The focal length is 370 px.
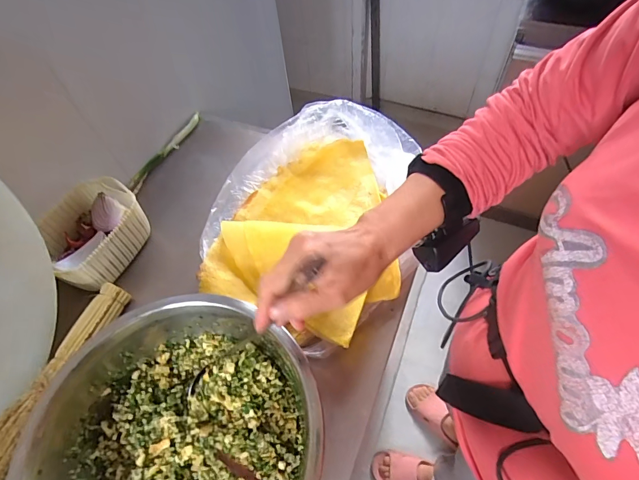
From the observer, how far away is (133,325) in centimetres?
40.0

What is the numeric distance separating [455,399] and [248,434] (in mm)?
220

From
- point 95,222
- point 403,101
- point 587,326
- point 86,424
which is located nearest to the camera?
point 587,326

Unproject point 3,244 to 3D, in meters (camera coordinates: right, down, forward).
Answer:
(-0.339, 0.005, 0.398)

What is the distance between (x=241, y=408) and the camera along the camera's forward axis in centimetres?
38.6

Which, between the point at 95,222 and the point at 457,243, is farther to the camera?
the point at 95,222

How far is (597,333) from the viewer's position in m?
0.207

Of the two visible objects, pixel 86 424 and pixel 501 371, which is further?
pixel 86 424

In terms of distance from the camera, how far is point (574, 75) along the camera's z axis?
0.891 ft

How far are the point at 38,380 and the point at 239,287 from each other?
0.835 feet

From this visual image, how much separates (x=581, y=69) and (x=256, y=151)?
431 mm

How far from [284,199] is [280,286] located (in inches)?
11.10

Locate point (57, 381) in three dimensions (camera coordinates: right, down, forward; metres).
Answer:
(-0.259, 0.140, 0.367)

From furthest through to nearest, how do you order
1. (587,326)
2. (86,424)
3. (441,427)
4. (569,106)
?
(441,427) > (86,424) > (569,106) > (587,326)

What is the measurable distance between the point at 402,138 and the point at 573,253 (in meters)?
0.388

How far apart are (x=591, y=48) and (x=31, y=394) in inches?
24.88

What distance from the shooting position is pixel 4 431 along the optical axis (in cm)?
40.1

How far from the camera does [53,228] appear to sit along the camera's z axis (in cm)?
54.3

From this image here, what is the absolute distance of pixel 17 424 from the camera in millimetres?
410

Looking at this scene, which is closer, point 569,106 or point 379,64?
point 569,106

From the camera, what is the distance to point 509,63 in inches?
38.44

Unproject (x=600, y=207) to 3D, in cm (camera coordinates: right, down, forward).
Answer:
(16.3, -1.9, 21.5)

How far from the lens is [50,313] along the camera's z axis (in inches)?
17.78
